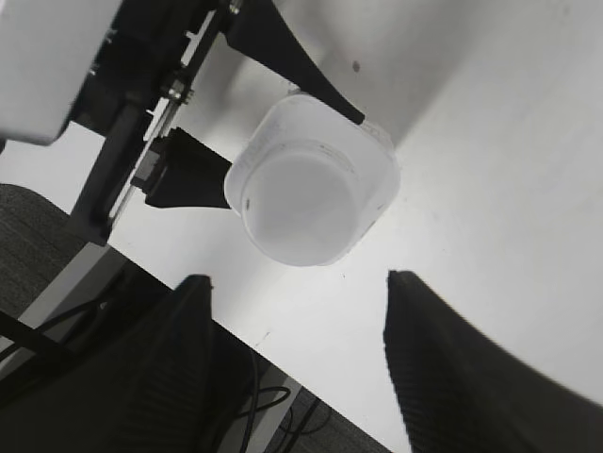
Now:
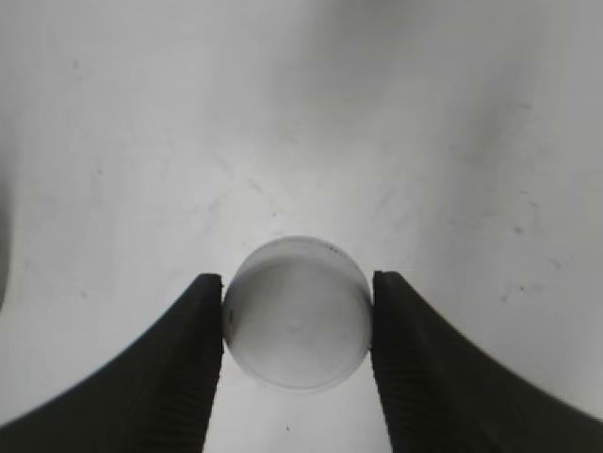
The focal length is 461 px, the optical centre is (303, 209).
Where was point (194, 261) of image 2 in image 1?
[560, 228]
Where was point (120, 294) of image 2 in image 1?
[470, 229]
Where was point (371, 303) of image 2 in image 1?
on the gripper
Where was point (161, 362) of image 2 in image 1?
on the gripper
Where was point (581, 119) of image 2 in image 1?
out of view
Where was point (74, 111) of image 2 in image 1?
[542, 50]
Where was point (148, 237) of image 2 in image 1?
[532, 189]
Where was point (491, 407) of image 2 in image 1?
on the gripper
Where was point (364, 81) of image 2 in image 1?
out of view
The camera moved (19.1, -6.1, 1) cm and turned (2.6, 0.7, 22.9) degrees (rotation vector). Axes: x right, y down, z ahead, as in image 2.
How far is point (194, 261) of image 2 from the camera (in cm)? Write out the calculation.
Same point in image 1: (560, 228)
Lens distortion: small
Without the rotation = (560, 228) rotated by (-2.6, -0.7, -22.9) degrees = (544, 149)
Disparity in x = 544 - 194 = 350 px
Pixels from centre = 544 - 303 = 241 px
Depth = (focal length · move right - pixels from centre · move ahead) / disparity = (461 · 19.1 - 241 · 1) / 350 = (8805.1 - 241) / 350 = 8564.1 / 350 = 24.5 cm
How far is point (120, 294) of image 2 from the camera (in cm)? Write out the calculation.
Same point in image 1: (470, 229)
Lens distortion: small
Without the rotation = (470, 229) rotated by (-2.6, -0.7, -22.9) degrees = (463, 184)
Disparity in x = 463 - 120 = 343 px
Pixels from centre = 463 - 303 = 160 px
Depth = (focal length · move right - pixels from centre · move ahead) / disparity = (461 · 19.1 - 160 · 1) / 343 = (8805.1 - 160) / 343 = 8645.1 / 343 = 25.2 cm
